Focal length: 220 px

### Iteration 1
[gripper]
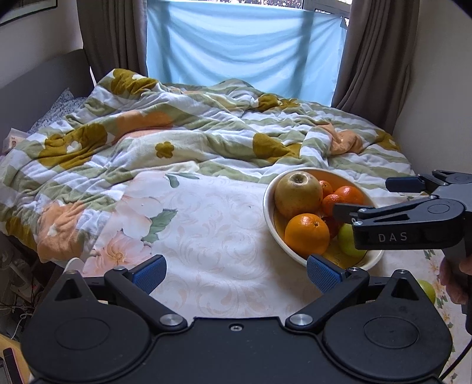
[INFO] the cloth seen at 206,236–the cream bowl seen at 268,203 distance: 10 cm
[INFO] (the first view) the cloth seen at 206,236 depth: 29 cm
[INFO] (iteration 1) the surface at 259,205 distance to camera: 34 cm

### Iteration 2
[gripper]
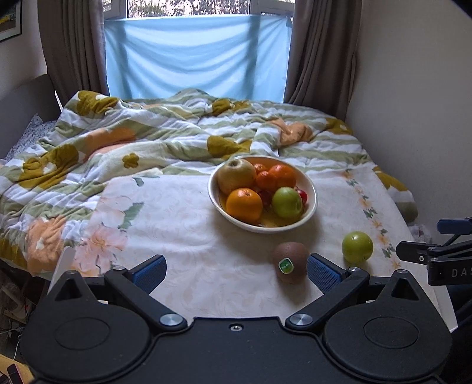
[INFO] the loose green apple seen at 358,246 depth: 29 cm
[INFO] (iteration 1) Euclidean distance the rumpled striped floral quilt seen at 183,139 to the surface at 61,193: 47 cm
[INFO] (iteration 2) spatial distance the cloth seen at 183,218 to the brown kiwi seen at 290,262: 19 cm
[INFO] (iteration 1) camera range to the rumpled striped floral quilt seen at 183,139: 70 cm
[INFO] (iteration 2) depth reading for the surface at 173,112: 92 cm
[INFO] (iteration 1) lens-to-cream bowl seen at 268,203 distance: 30 cm
